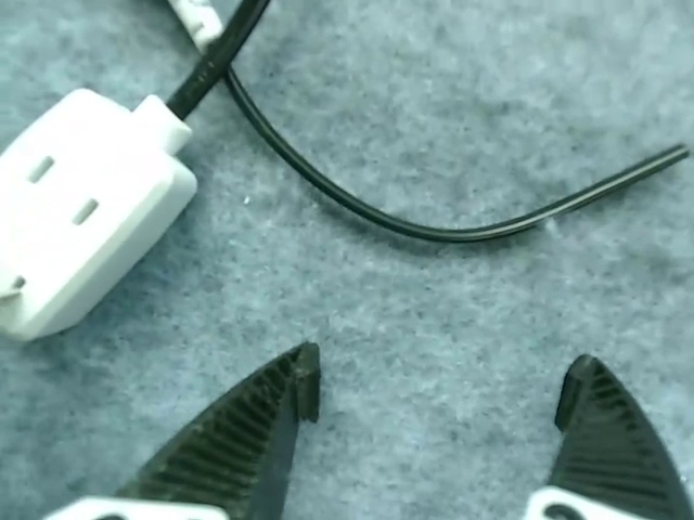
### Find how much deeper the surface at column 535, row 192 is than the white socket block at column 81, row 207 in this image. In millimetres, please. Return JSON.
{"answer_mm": 23}

